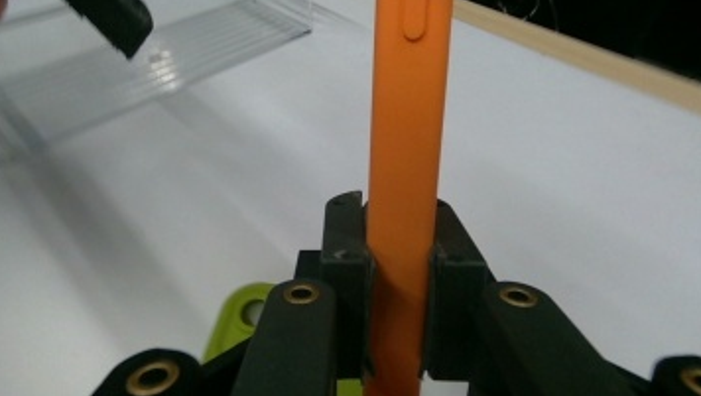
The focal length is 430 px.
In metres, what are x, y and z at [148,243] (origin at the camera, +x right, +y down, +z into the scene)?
(-0.099, 0.022, 0.208)

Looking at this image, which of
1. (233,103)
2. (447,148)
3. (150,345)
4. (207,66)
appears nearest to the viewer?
(150,345)

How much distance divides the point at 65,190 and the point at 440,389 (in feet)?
0.71

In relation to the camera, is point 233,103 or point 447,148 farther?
point 233,103

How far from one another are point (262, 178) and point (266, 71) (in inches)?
4.57

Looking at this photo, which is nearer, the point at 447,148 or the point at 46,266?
the point at 46,266

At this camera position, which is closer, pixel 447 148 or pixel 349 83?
pixel 447 148

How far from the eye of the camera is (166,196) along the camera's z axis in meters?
0.23

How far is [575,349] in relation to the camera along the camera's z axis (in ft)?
0.18

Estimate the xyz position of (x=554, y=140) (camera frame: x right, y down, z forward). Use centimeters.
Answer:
(13.1, -3.7, 27.7)

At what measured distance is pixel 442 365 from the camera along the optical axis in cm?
7.8

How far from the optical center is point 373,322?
8.1 centimetres

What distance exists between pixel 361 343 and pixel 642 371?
0.524ft

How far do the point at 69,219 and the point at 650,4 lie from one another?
4.928 feet

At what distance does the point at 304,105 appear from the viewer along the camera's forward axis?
0.29 m

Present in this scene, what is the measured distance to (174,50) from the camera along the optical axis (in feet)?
1.10

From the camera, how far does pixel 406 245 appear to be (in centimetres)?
7.7

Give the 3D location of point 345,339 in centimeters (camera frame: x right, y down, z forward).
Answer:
(-0.1, 2.5, 7.6)

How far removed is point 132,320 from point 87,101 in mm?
179

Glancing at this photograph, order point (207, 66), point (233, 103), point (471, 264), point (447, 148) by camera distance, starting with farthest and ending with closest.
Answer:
point (207, 66) → point (233, 103) → point (447, 148) → point (471, 264)

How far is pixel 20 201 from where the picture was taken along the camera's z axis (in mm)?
222

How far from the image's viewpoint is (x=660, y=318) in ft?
0.63

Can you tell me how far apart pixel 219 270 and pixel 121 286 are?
0.143ft
